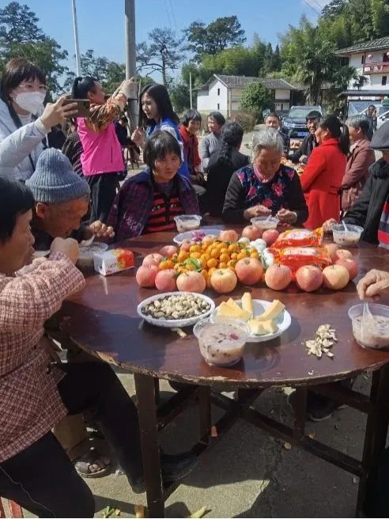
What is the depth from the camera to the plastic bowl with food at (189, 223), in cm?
288.9
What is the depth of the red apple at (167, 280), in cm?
192.5
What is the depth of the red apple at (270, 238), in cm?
255.7
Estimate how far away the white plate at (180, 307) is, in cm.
159.6
